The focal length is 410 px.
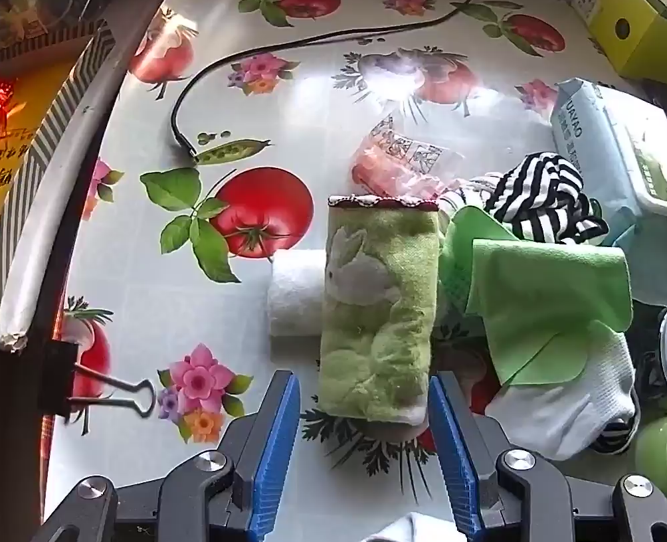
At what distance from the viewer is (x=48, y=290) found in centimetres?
27.1

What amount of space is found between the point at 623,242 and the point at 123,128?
1.179 feet

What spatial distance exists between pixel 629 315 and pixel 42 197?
0.424 meters

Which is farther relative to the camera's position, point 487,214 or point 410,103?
point 410,103

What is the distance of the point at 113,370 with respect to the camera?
0.227m

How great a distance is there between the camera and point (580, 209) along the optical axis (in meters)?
0.196

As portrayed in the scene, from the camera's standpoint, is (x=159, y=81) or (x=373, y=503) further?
(x=159, y=81)

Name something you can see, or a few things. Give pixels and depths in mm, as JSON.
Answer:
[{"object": "green towel", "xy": [380, 312], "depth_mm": 190}]

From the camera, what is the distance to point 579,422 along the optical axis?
169 millimetres

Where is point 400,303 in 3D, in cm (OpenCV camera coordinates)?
(3.1, 1.5, 18.5)

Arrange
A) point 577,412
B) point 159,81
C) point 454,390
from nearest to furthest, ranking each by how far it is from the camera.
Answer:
point 454,390 < point 577,412 < point 159,81

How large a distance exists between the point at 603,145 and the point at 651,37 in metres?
0.218

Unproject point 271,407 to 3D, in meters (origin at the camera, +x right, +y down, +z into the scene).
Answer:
(-0.016, 0.035, 0.099)

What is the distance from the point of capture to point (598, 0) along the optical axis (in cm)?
32.6

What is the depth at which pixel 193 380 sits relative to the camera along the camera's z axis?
8.87 inches

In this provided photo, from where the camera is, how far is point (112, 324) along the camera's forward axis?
0.778ft

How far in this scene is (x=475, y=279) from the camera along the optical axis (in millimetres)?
202

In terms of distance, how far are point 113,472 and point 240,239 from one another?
0.172 meters
